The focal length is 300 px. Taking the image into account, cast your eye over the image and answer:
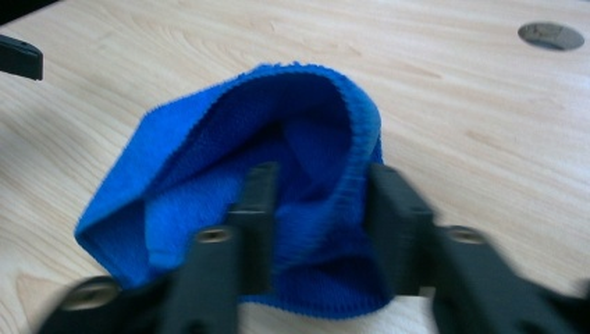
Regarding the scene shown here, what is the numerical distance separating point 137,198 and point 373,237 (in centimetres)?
10.1

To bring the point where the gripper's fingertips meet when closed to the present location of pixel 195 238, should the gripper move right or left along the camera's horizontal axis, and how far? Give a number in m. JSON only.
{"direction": "left", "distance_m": 0.031}

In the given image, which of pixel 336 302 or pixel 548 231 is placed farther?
pixel 548 231

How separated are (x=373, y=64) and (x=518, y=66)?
0.116 metres

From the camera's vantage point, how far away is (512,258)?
0.152 m

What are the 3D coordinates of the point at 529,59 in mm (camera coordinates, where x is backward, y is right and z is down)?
(-251, 197, -90)

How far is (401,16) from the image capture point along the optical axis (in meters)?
0.313

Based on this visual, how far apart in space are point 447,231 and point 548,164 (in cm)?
17.0

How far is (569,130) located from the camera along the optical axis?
0.658 feet

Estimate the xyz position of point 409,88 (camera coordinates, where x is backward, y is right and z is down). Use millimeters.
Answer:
(-241, 92, -62)

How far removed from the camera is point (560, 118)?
0.681ft

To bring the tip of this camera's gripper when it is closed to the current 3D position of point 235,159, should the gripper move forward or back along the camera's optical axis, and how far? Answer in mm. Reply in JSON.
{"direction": "forward", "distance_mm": 33}

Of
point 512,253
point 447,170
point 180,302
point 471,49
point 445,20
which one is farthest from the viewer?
point 445,20

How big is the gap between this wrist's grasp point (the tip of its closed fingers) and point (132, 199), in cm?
8.0

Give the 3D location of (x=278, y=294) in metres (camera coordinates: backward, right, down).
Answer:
(-0.110, -0.006, 0.046)

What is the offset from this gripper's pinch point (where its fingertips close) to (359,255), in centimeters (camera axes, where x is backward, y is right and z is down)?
(-0.4, 1.6, 2.8)

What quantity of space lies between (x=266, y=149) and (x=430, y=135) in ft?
0.403

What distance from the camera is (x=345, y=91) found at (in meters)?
0.103

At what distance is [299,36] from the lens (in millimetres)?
302

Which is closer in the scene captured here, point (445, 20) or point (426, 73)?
point (426, 73)

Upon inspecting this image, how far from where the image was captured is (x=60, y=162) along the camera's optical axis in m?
0.222

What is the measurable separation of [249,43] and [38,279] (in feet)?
0.819

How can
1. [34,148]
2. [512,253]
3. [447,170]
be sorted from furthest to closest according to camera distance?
[34,148], [447,170], [512,253]

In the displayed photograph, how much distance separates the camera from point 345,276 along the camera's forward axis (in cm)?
11.8

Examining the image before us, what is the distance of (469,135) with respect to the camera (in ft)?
0.672

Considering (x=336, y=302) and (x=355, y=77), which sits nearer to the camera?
(x=336, y=302)

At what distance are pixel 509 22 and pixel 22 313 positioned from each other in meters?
0.428
